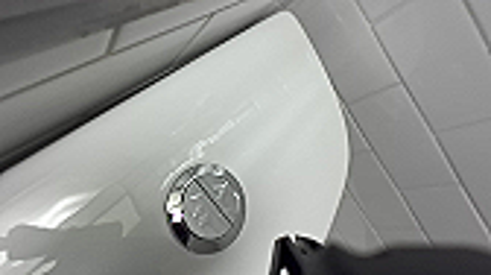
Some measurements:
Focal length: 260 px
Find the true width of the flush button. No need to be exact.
0.06 meters
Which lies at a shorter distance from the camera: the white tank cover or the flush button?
The flush button
